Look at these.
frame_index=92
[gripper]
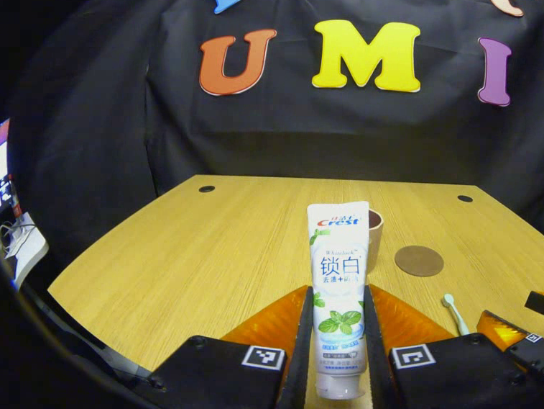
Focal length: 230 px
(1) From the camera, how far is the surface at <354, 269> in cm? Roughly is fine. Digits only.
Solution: 11
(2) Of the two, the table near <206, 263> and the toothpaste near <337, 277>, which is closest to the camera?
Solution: toothpaste
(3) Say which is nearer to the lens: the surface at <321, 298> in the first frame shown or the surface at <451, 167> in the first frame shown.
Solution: surface at <321, 298> in the first frame shown
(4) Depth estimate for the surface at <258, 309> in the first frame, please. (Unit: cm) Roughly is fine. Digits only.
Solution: 28
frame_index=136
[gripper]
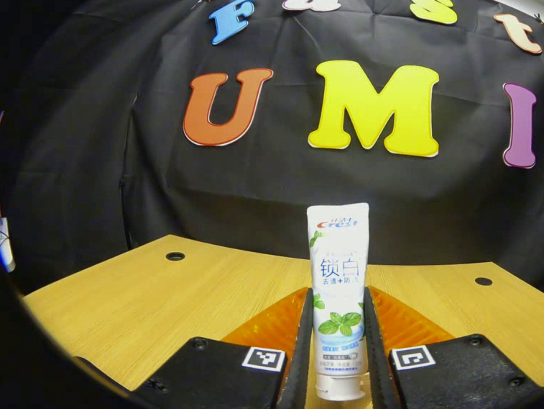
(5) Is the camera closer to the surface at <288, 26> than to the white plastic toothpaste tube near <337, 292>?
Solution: no
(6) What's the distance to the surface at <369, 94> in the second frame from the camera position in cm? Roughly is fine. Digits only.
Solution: 49
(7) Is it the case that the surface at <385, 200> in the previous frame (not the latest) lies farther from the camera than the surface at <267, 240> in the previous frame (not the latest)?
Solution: yes
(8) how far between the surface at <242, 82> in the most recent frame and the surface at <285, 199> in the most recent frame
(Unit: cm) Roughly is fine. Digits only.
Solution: 41
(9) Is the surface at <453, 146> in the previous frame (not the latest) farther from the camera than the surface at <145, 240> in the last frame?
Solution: no
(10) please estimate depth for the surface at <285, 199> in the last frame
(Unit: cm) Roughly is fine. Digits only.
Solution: 60
